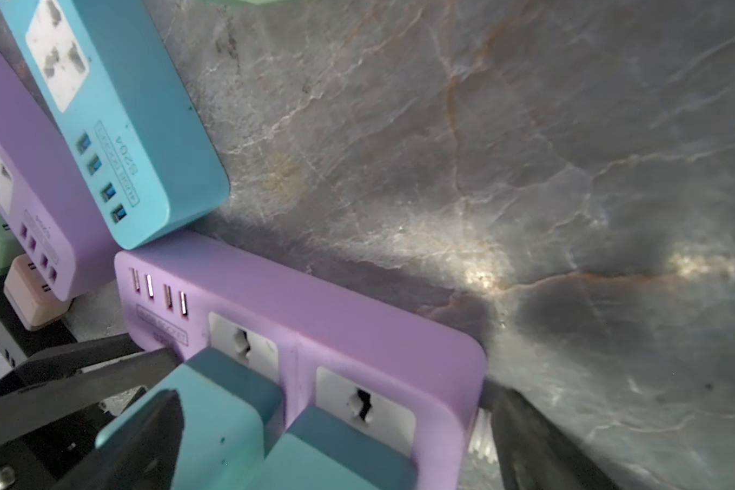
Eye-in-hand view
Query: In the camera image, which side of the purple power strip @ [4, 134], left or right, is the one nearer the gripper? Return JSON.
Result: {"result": "right"}
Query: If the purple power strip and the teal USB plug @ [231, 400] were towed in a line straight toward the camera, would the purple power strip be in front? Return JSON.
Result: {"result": "no"}
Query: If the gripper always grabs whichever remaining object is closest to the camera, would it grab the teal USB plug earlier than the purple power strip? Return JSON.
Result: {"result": "yes"}
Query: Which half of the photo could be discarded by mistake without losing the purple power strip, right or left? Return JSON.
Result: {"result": "right"}
